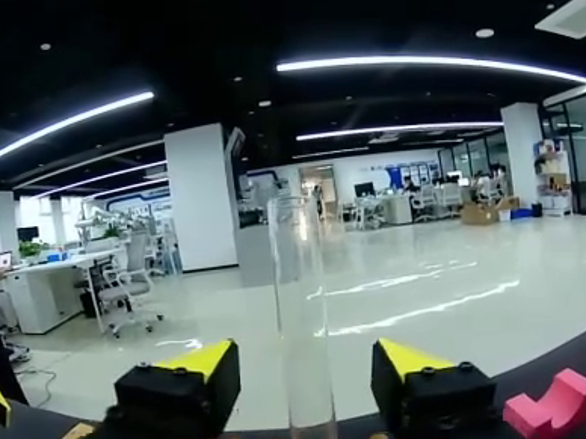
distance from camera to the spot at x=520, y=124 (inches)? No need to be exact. about 189 in
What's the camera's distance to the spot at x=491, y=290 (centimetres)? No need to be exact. about 239 cm
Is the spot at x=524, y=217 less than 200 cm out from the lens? nope
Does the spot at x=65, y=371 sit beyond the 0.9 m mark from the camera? yep
